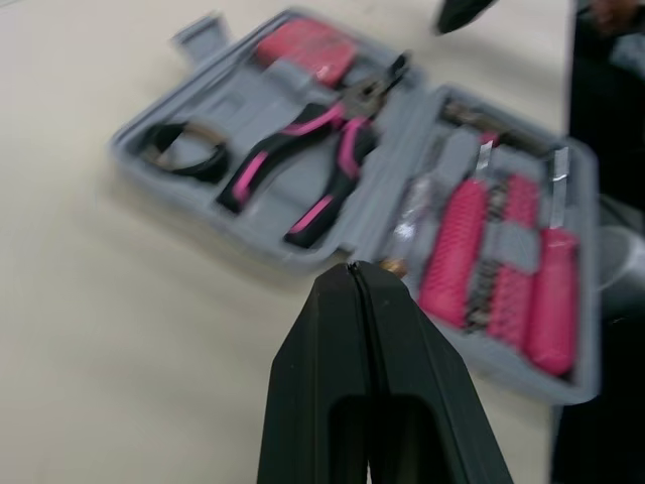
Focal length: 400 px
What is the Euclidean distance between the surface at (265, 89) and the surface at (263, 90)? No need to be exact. 2 mm
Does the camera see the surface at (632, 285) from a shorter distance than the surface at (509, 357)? no
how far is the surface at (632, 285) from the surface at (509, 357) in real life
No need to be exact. 236 mm
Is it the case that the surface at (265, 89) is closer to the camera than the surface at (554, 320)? no
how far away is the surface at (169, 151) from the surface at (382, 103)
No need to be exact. 134 mm
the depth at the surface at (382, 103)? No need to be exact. 246 mm
